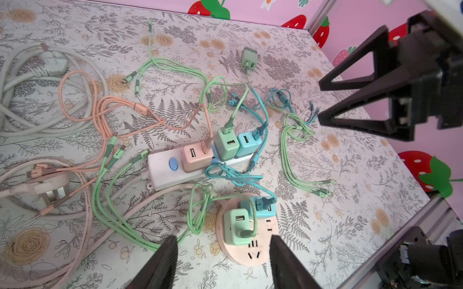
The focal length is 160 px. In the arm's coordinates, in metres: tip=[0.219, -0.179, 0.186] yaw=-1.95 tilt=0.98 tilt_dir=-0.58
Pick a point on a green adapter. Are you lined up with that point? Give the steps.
Green adapter: at (237, 216)
Spot straight below the gripper: (189, 244)
Gap right in the image ≈ 0.051 m
Gap up in the image ≈ 0.030 m
Image right, in the arm's axes = (cos(yaw), sin(yaw)) = (cos(-1.95), sin(-1.95)) = (-0.370, -0.929)
Image up, in the arm's axes = (-sin(yaw), cos(yaw)) = (0.929, -0.370)
Move = gap right · image right + gap up · image up = 0.051 · (-0.370, -0.929) + 0.030 · (0.929, -0.370) = (0.009, -0.058) m
Target = tip + move = (0.219, -0.179) + (0.009, -0.058) = (0.228, -0.237) m
Distance to move = √(0.009² + (-0.058)²) = 0.059 m
Lined up (within 0.02 m)? 0.059 ≥ 0.02, so no
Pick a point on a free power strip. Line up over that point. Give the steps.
Free power strip: at (164, 178)
Spot straight below the gripper: (189, 244)
Gap right in the image ≈ -0.048 m
Gap up in the image ≈ 0.084 m
Image right, in the arm's axes = (cos(yaw), sin(yaw)) = (cos(-1.95), sin(-1.95)) = (-0.370, -0.929)
Image up, in the arm's axes = (-sin(yaw), cos(yaw)) = (0.929, -0.370)
Move = gap right · image right + gap up · image up = -0.048 · (-0.370, -0.929) + 0.084 · (0.929, -0.370) = (0.096, 0.014) m
Target = tip + move = (0.219, -0.179) + (0.096, 0.014) = (0.315, -0.165) m
Distance to move = √(0.096² + 0.014²) = 0.097 m
Lined up already (within 0.02 m)? 0.097 ≥ 0.02, so no
